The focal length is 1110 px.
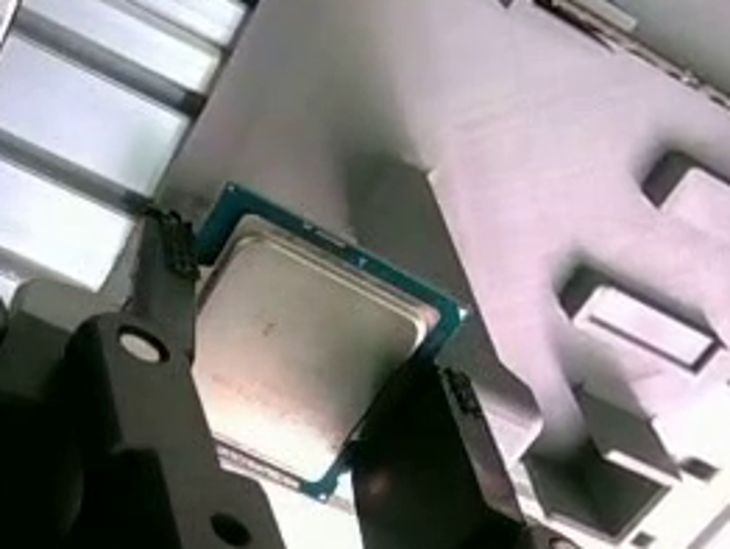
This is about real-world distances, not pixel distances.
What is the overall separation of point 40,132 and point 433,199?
5.09 inches

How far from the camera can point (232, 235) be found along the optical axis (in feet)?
0.461

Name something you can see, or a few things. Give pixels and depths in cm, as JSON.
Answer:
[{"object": "cpu", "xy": [305, 352], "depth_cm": 14.8}]

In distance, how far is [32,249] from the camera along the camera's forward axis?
1.242 feet

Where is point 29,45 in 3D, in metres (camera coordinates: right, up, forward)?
(-0.106, 0.072, 0.347)

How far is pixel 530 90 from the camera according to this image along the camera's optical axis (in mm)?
370

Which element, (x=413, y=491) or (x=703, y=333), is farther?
(x=703, y=333)

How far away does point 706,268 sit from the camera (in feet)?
1.331

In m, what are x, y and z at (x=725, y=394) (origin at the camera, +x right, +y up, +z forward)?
(0.137, -0.047, 0.442)

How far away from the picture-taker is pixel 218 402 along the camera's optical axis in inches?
5.89

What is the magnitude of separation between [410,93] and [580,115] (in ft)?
0.183

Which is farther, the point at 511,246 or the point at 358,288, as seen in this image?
the point at 511,246

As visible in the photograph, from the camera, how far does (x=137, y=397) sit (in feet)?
0.330

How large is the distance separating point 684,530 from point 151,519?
1.387 feet

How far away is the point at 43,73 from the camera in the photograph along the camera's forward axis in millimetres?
352

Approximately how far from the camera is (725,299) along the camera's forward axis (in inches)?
16.25

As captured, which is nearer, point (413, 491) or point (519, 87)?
point (413, 491)

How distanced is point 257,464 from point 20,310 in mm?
51
